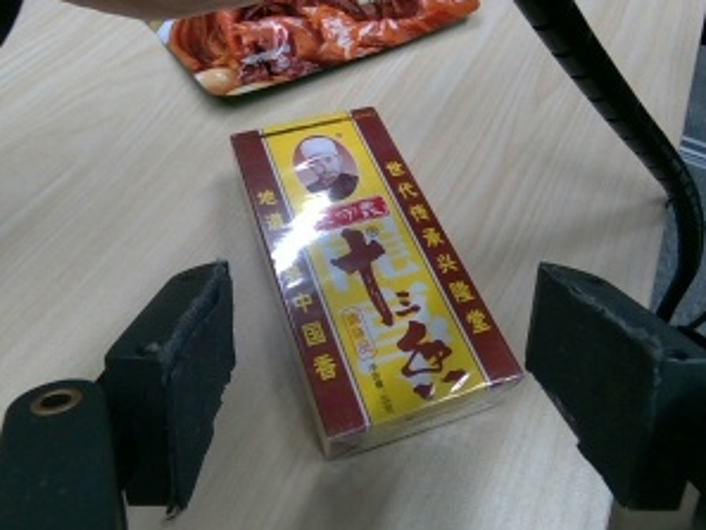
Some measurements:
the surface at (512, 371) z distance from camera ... 0.15 m.
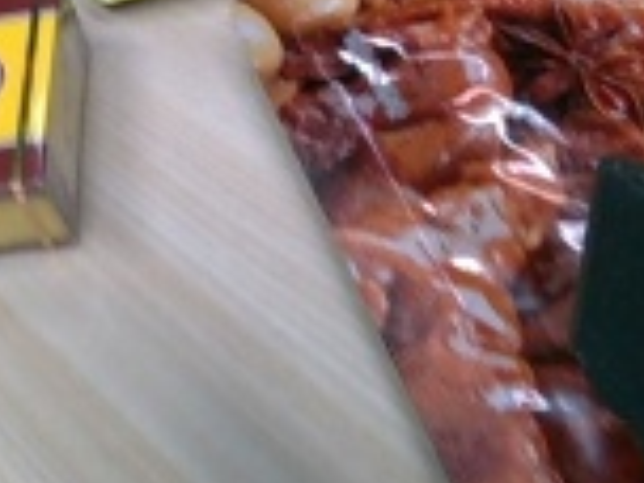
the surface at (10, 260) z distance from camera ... 0.19 m.
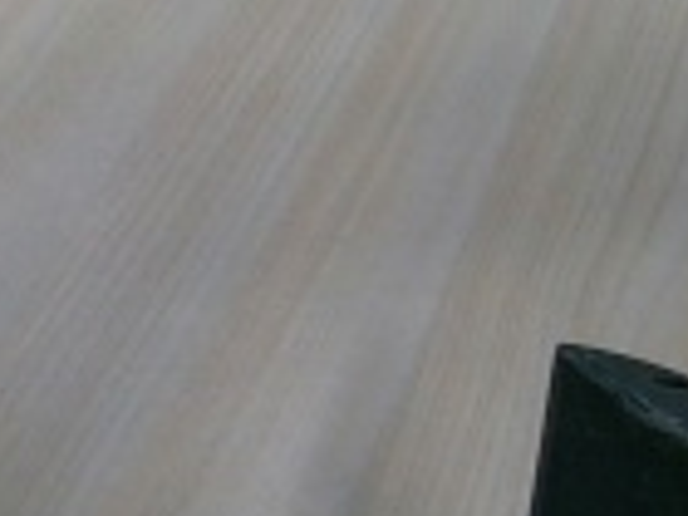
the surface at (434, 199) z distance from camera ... 0.19 m.
